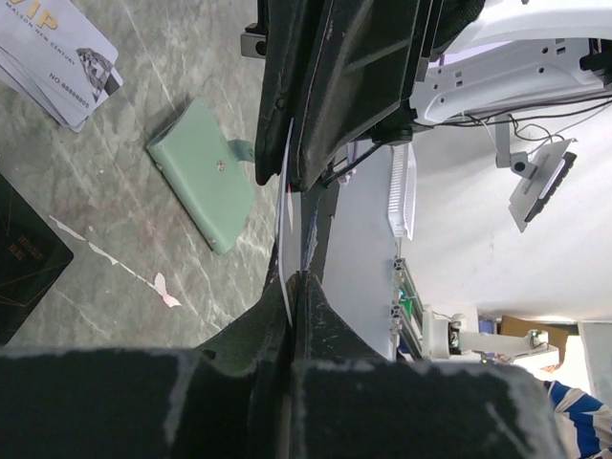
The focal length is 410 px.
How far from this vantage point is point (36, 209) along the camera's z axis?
0.22m

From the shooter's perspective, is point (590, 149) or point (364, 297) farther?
point (590, 149)

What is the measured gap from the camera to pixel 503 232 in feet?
5.33

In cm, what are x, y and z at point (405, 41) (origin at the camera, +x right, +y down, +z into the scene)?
(3.6, -6.7, 14.7)

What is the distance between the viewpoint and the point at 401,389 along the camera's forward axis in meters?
0.03

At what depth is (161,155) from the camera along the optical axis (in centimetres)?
28.8

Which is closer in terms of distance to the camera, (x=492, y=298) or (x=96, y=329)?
(x=96, y=329)

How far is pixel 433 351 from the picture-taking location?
3.661 ft

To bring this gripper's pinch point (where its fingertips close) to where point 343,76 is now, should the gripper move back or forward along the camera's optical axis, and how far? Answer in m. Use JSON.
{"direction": "back", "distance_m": 0.025}

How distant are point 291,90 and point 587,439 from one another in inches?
46.58

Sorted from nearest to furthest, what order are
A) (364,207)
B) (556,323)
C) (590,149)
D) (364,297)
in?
(364,297)
(364,207)
(590,149)
(556,323)

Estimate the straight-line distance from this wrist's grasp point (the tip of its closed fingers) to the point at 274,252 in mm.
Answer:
299

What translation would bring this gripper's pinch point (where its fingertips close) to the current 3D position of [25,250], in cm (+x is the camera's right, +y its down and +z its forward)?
(-13.5, -0.8, 5.4)

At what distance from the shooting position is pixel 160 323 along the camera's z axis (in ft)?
0.95

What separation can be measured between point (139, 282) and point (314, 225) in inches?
11.48

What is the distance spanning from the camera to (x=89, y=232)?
245 mm

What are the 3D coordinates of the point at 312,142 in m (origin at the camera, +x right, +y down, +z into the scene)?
(0.002, -0.023, 0.108)

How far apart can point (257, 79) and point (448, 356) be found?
3.103 feet

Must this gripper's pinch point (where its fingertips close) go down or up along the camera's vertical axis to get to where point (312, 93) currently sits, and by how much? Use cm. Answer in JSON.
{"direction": "up", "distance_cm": 5.4}

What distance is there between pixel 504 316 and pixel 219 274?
8.232ft

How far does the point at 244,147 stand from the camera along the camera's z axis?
0.36 metres

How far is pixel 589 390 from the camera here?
2208mm

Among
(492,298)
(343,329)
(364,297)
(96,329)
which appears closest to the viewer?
(343,329)

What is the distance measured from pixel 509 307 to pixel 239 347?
2.57 meters

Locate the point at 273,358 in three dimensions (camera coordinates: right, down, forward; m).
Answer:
(-0.006, 0.023, 0.075)

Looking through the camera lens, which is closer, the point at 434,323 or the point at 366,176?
the point at 366,176

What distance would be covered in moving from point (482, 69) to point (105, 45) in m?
0.37
